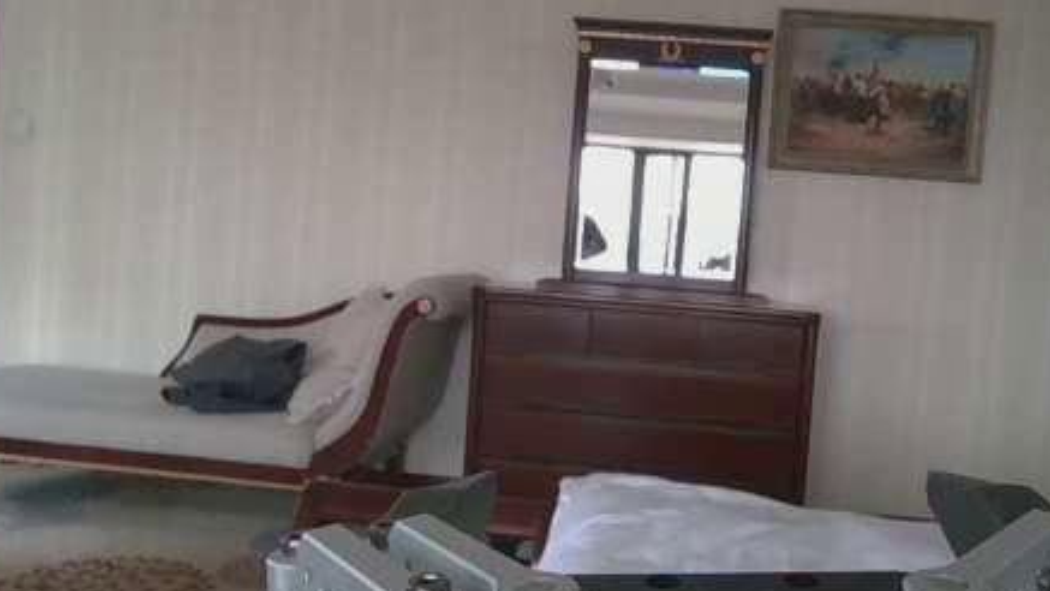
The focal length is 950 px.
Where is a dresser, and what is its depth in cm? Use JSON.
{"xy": [666, 383], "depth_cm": 316.3}
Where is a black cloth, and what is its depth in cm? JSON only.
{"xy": [239, 375], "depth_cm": 309.0}
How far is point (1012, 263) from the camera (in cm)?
357.0
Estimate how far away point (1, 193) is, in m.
3.67
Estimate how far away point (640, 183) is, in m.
3.57
